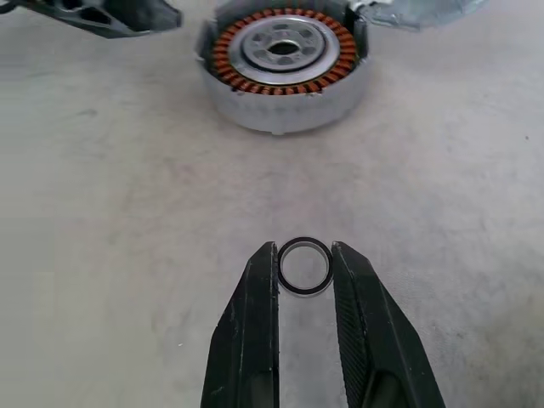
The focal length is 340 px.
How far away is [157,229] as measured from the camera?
0.147 metres

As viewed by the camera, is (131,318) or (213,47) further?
(213,47)

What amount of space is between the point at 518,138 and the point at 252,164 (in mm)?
128

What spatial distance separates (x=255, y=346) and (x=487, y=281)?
0.345ft

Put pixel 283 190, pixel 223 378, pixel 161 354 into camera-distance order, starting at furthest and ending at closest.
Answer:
pixel 283 190
pixel 161 354
pixel 223 378

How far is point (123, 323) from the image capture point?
127 mm

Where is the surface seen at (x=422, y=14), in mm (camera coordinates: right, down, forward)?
(80, -97, 171)

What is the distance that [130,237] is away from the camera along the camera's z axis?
0.478 ft

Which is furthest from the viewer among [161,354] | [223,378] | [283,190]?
[283,190]

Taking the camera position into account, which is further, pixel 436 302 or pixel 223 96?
pixel 223 96

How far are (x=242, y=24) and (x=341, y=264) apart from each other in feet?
0.516

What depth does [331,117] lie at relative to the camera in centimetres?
16.9

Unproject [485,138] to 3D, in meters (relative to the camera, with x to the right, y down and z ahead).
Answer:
(0.105, -0.031, 0.160)

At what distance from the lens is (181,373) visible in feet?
0.384

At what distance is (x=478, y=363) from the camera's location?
0.112 m

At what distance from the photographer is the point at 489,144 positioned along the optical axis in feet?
0.517

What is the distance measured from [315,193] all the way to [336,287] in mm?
70

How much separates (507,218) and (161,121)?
0.562 feet

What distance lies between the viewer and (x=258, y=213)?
0.492 ft

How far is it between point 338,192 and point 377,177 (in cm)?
2.0

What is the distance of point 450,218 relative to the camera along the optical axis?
14.0 centimetres

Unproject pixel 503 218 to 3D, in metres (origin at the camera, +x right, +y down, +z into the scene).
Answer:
(0.098, 0.007, 0.138)

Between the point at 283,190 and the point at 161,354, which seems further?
the point at 283,190
